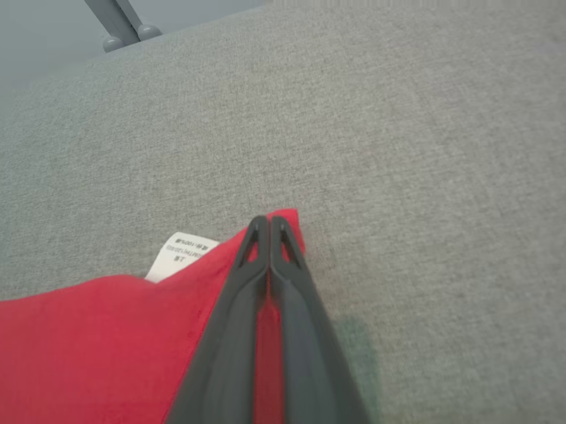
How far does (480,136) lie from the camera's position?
0.142 meters

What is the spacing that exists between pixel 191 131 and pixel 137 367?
0.420ft

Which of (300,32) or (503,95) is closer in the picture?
(503,95)

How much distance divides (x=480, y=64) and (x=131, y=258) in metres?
0.217

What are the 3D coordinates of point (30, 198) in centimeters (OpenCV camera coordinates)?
(-16.2, -0.8, 17.3)

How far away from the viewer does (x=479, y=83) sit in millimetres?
156

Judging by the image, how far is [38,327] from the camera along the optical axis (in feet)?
0.421

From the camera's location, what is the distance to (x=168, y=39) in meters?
0.241

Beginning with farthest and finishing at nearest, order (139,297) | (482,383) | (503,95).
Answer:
1. (503,95)
2. (139,297)
3. (482,383)

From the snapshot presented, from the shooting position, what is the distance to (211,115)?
0.177 metres

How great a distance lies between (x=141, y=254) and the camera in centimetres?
14.2

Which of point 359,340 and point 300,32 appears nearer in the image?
point 359,340

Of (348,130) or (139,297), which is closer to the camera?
(139,297)

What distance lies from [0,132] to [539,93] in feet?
1.224

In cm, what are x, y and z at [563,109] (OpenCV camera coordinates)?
(14.0, -5.1, 14.2)

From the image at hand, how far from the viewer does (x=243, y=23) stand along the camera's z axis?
0.757 ft

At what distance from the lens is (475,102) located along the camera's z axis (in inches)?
5.96

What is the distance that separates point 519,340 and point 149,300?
0.148 m

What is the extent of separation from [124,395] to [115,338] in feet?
0.075

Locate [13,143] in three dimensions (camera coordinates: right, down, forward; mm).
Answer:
(-208, -53, 206)

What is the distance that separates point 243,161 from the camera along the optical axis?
0.157 metres

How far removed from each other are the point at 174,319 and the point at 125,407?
0.122 feet

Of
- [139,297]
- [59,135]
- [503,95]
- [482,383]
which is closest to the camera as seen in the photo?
[482,383]
